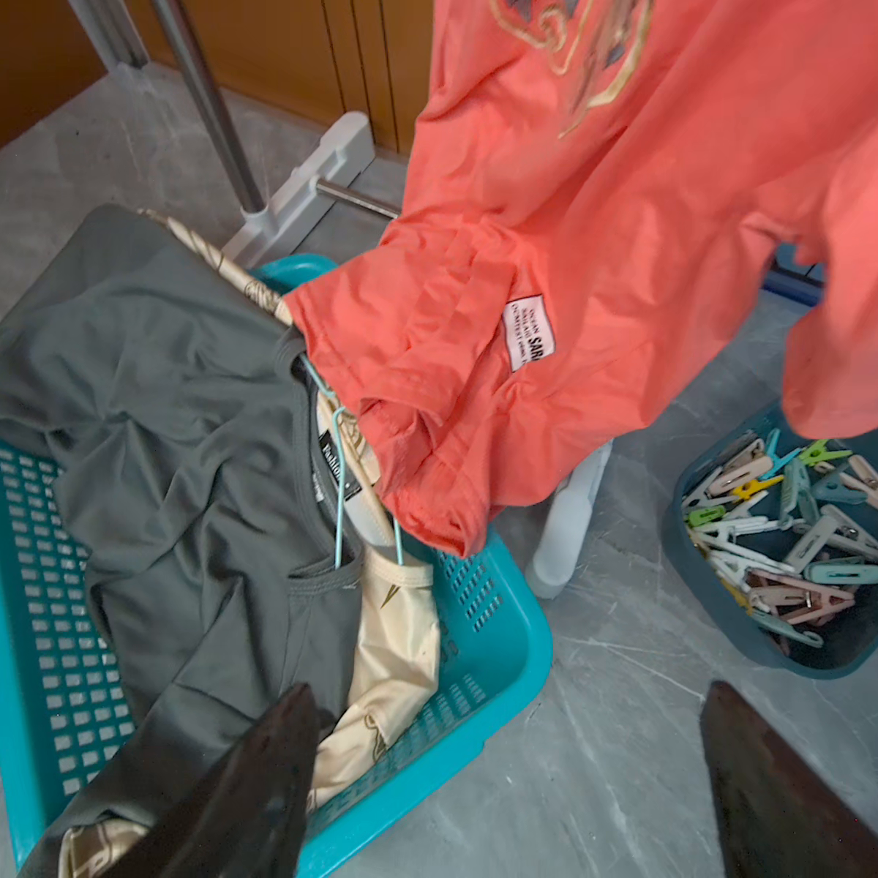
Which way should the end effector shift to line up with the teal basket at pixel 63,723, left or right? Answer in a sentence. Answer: Horizontally, the teal basket at pixel 63,723 is offset from the gripper to the left.
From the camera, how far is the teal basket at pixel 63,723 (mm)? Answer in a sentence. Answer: Measured from the camera, the teal basket at pixel 63,723 is 265 mm away.
